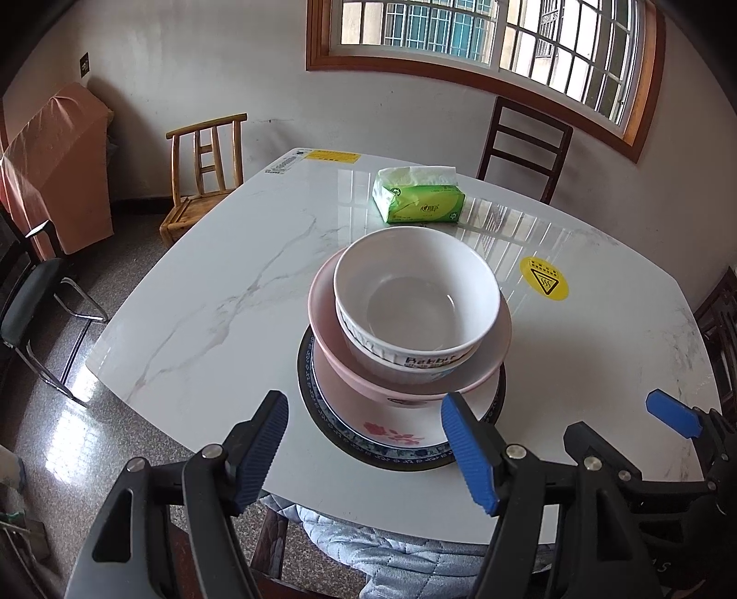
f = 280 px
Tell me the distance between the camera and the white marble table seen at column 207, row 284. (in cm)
34.0
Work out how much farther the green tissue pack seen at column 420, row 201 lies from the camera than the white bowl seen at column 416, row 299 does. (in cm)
17.6
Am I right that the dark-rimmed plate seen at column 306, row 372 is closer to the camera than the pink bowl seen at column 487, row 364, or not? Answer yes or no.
no
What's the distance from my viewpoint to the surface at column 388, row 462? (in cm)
19.9
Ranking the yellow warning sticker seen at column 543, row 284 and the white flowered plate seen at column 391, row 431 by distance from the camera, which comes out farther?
yellow warning sticker
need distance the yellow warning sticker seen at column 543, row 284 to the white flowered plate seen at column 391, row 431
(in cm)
34.0
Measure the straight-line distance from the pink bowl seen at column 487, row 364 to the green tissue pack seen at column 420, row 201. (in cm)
31.2
